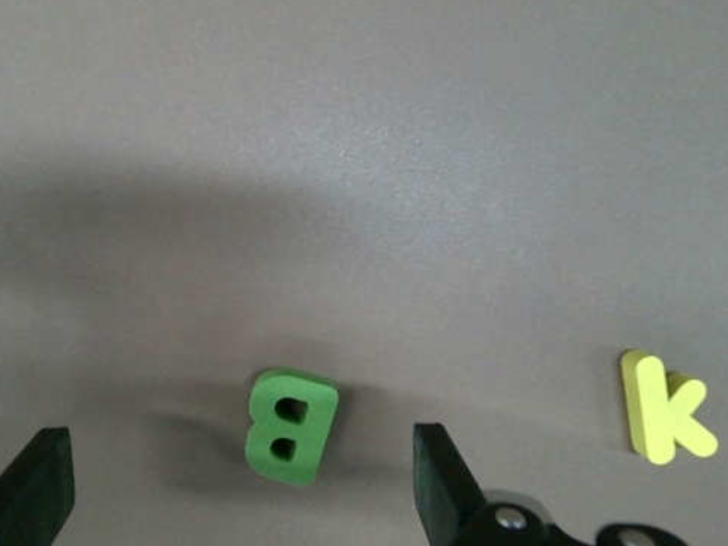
Q: The small green letter at (294, 402) length, in cm? Digits only.
A: 3.2
Q: What width must the gripper clear to close on the small green letter at (294, 402), in cm? Digits only.
A: 2.3
